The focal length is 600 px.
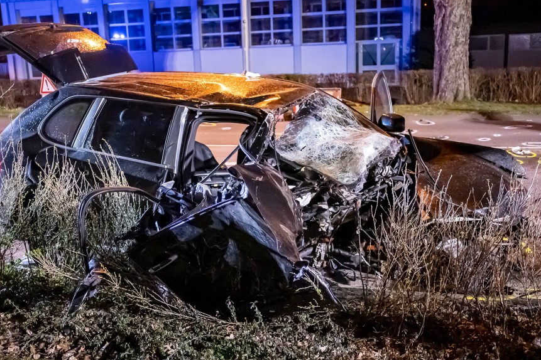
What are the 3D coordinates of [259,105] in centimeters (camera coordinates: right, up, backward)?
(-9, 56, -452)

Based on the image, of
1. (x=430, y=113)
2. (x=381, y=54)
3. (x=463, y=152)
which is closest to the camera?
(x=463, y=152)

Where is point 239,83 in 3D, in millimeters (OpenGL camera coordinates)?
(-264, 826, -5166)

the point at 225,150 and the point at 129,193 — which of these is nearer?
the point at 129,193

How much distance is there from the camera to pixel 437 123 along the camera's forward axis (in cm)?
1417

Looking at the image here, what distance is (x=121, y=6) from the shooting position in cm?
2745

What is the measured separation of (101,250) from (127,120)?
3.95 ft

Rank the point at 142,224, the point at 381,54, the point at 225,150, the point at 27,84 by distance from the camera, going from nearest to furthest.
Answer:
1. the point at 142,224
2. the point at 225,150
3. the point at 27,84
4. the point at 381,54

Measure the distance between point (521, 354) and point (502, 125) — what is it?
11162mm

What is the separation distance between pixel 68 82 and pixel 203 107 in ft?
5.26

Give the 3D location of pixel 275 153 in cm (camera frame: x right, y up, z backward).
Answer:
(3, 19, -436)

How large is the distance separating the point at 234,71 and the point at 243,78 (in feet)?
70.8

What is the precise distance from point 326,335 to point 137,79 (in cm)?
300

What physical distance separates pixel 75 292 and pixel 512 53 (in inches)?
1051

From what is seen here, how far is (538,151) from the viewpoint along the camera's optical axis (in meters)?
10.2

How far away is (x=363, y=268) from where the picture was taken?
14.5 ft

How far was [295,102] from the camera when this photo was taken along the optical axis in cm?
483

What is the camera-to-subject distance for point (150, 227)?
4.16m

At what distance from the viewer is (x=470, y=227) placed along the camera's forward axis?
4041 millimetres

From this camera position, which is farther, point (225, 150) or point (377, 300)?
point (225, 150)

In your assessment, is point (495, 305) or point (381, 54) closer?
point (495, 305)

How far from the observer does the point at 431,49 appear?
25621mm

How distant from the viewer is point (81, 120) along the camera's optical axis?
507 centimetres
